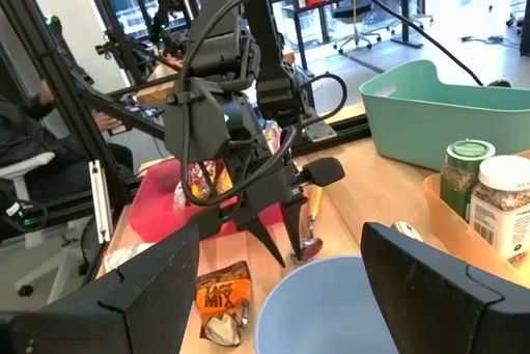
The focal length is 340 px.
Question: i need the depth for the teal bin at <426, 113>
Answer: I'd say 469 mm.

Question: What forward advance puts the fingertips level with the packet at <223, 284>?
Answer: That'd be 219 mm.

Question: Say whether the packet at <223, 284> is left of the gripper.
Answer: yep

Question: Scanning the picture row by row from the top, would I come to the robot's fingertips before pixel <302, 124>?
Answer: Nope.

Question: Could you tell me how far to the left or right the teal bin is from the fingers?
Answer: Roughly 226 mm right.

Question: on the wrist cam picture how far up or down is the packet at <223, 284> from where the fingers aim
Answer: That's 182 mm down, gripper frame.

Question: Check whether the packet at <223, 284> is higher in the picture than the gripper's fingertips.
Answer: Nope.

